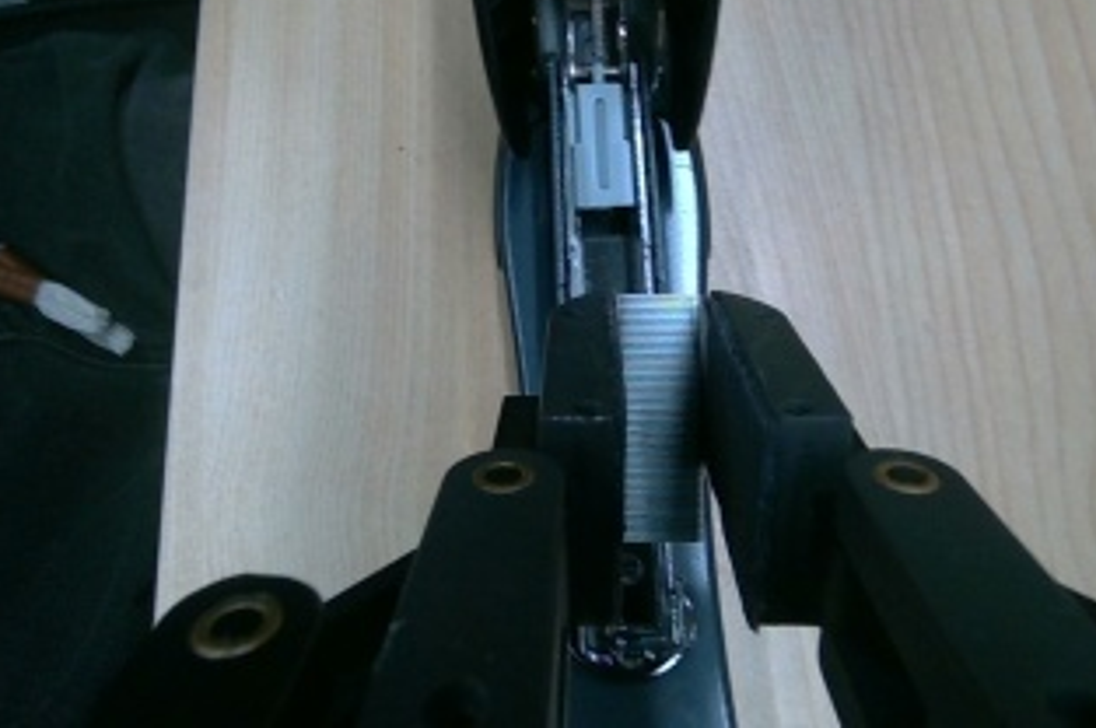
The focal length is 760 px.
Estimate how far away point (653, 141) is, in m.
0.164
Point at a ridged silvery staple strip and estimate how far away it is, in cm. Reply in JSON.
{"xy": [656, 316], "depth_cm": 10.7}
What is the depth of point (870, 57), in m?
0.213
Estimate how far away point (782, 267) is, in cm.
19.7
